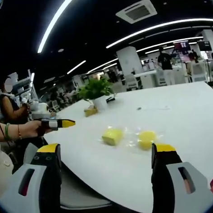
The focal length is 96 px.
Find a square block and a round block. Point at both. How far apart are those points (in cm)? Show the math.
Square block: pixel (112, 135), depth ≈ 42.1 cm
Round block: pixel (146, 139), depth ≈ 32.3 cm
Gap in the image plane ≈ 12.2 cm
Depth gap = 42.1 − 32.3 = 9.8 cm
Straight-line distance = √(gap in the image plane² + depth gap²) = √(12.2² + 9.8²) = 15.6 cm
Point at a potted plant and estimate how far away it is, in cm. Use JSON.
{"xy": [96, 89], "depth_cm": 92.6}
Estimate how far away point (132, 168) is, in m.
0.258
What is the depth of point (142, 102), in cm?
77.0
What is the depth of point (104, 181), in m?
0.236
